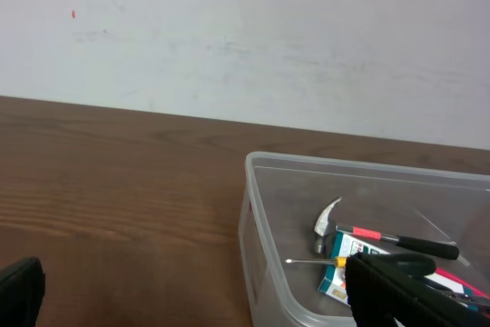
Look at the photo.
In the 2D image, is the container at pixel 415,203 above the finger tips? yes
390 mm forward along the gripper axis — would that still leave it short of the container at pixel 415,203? no
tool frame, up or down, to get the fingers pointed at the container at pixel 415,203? down
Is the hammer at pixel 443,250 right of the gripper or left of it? right
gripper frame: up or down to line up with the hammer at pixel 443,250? down
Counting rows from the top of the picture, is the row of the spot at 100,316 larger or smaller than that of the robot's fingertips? larger
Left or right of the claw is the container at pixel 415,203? right
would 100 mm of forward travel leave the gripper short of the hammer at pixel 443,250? yes
